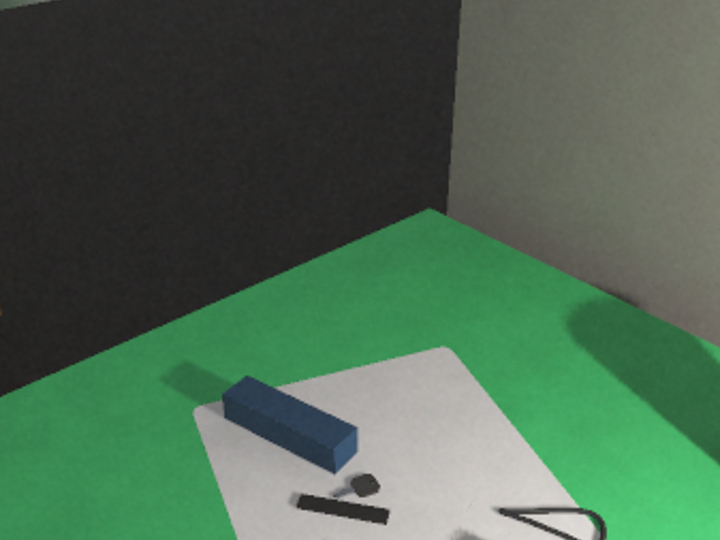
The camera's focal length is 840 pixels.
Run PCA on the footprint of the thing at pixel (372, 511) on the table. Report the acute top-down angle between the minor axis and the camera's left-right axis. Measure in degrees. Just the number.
77

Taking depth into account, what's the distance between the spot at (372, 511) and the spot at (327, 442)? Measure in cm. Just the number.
7.7

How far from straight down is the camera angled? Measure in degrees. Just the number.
59

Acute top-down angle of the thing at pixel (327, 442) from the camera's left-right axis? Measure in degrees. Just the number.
35

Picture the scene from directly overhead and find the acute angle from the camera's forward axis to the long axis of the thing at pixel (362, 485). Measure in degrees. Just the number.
64

